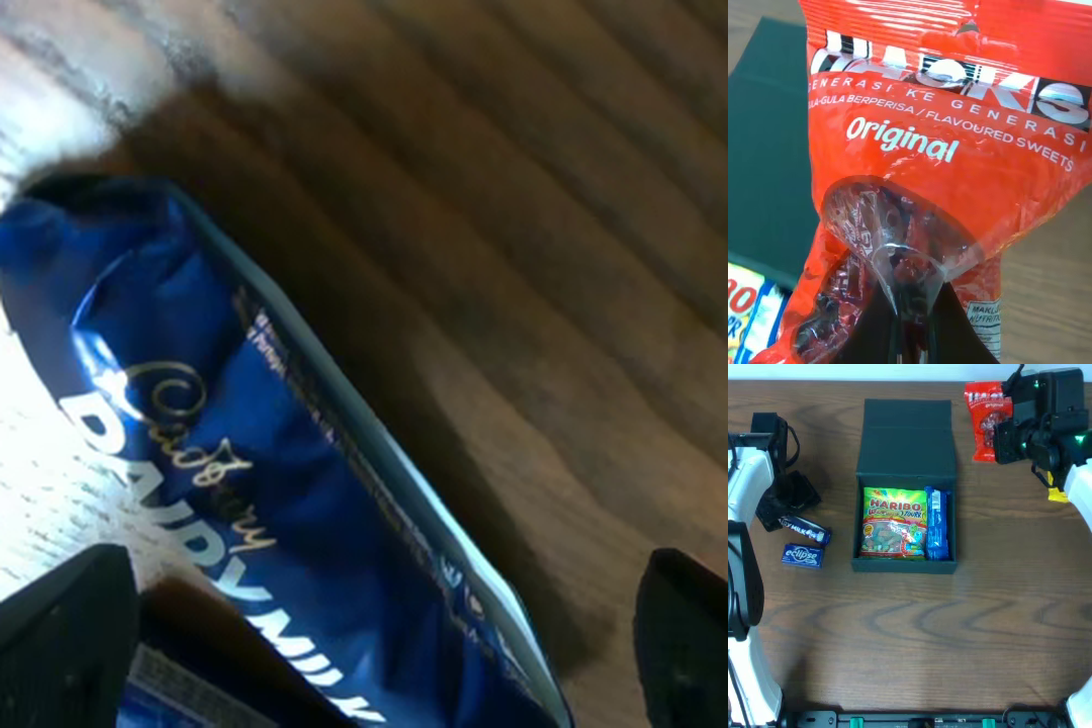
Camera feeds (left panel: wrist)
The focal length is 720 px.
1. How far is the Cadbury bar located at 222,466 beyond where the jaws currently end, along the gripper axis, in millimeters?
6 mm in the pointing direction.
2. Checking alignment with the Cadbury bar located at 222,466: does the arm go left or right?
Left, as far as I can tell.
